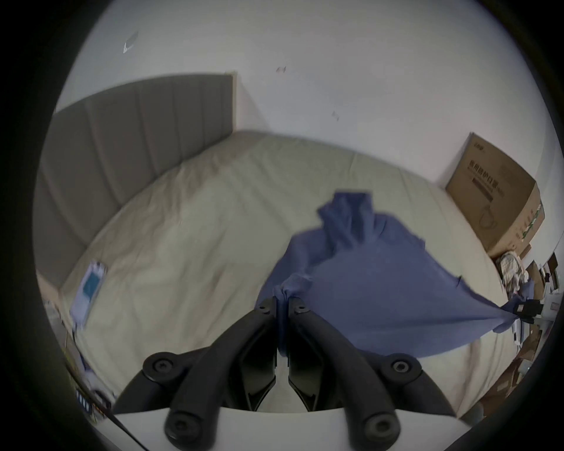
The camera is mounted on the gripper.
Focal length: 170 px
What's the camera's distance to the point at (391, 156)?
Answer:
about 82.9 cm
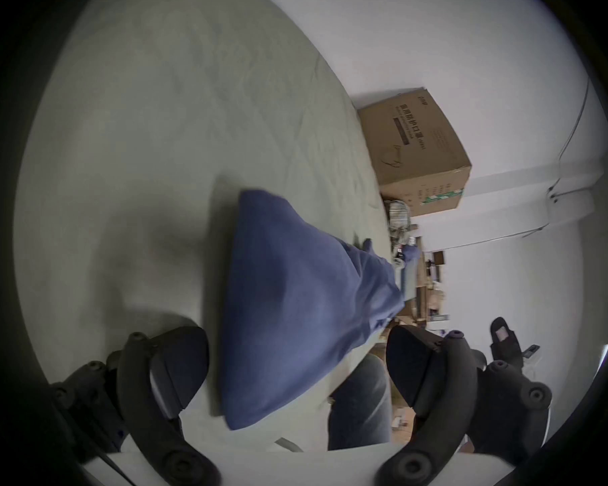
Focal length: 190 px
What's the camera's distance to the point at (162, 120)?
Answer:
about 7.2 cm
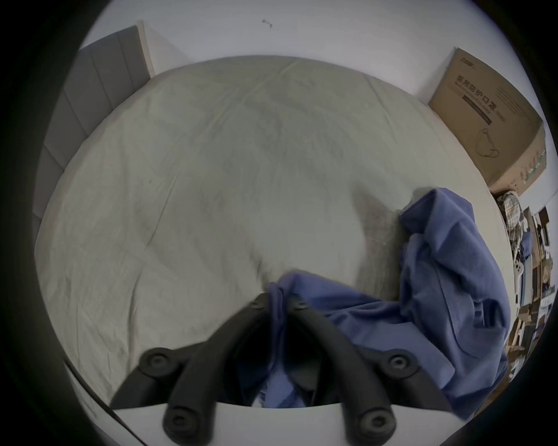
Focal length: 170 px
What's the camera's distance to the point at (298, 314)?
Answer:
about 7.8 cm
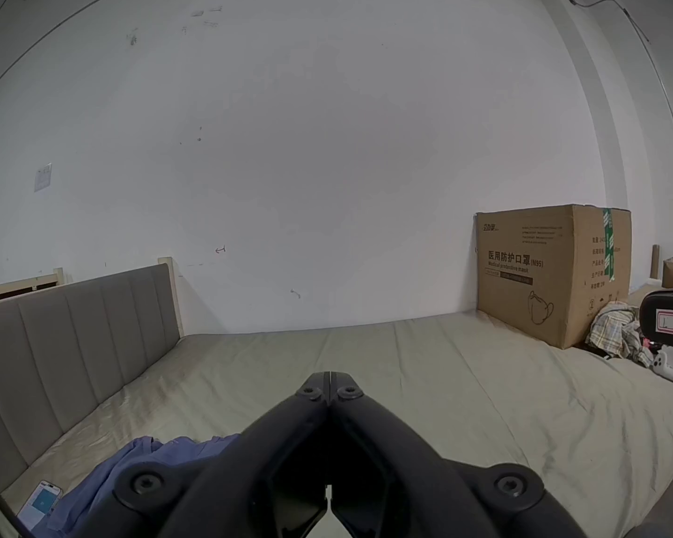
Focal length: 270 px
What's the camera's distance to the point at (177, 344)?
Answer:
about 103.0 cm
